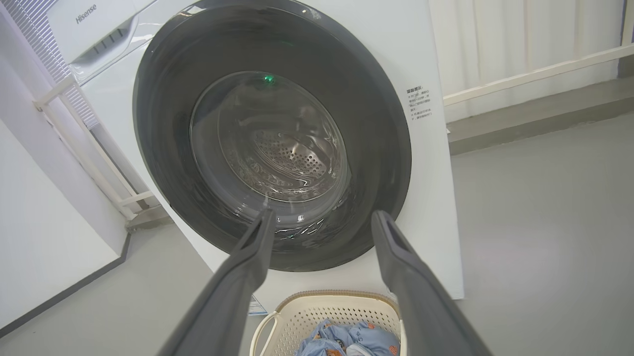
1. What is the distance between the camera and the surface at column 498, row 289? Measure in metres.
0.54m from the camera.
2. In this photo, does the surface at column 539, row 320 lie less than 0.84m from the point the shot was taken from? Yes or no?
yes
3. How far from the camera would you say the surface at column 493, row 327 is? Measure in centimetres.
Looks like 47cm.
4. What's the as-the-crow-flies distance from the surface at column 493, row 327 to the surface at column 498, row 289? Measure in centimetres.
It comes to 10cm.
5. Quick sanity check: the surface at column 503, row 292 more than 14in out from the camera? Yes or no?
yes
